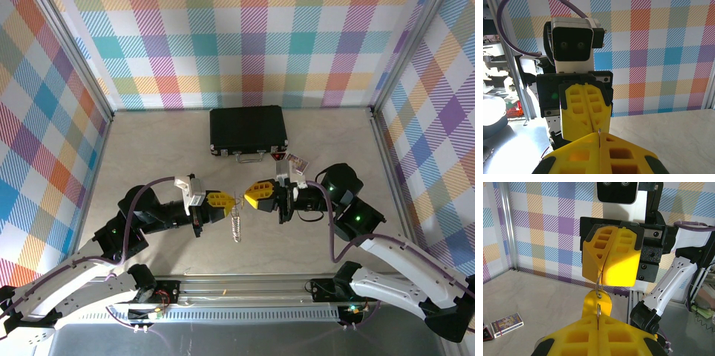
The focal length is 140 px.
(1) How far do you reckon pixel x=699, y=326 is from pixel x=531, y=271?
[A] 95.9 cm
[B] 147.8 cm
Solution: [A]
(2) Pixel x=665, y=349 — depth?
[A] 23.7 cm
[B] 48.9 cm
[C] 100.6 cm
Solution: [B]
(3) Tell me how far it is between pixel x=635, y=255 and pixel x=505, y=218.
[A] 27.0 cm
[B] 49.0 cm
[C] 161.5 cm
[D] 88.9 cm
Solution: [D]
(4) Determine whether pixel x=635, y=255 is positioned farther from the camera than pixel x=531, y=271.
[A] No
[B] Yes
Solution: [A]
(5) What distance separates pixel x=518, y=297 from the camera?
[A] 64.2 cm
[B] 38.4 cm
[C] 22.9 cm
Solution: [A]
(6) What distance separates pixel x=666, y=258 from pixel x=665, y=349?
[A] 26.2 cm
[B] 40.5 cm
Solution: [B]
